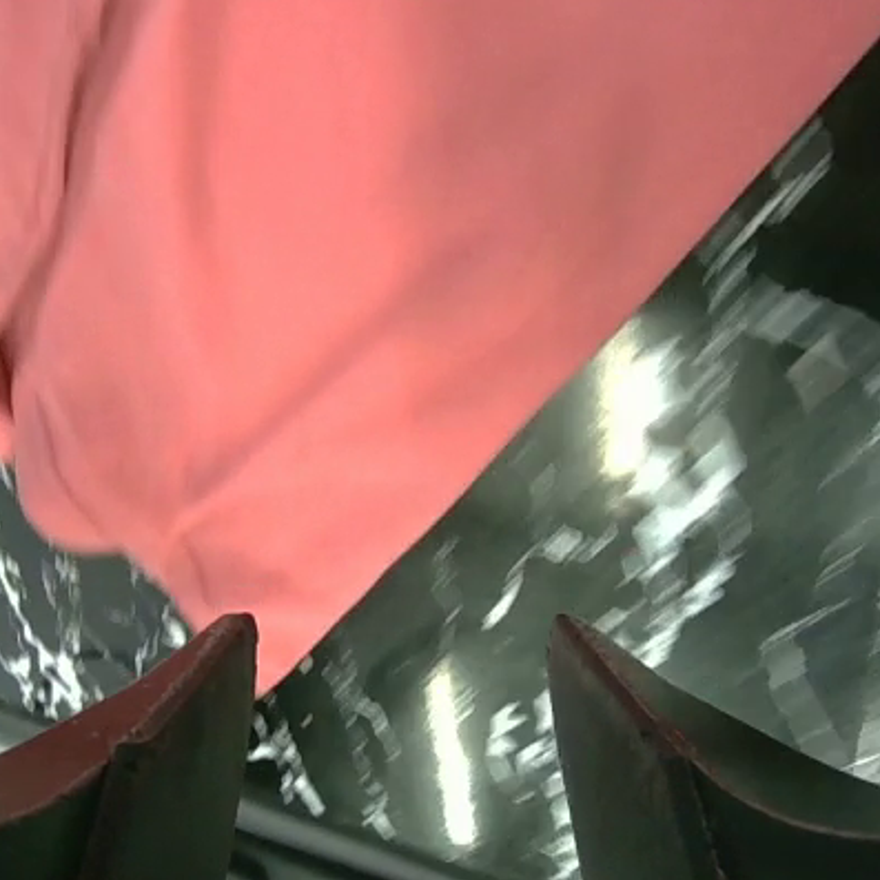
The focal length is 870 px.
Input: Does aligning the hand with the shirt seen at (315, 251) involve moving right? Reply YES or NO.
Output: NO
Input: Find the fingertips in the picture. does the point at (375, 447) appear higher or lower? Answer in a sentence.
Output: In the picture, the point at (375, 447) appears higher than the fingertips.
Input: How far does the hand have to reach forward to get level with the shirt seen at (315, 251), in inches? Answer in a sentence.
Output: The forward distance from the fingertips along the gripper's axis to the shirt seen at (315, 251) is 4.3 inches.
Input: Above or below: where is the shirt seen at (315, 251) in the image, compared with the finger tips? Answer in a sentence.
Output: In the image, the shirt seen at (315, 251) is above the finger tips.
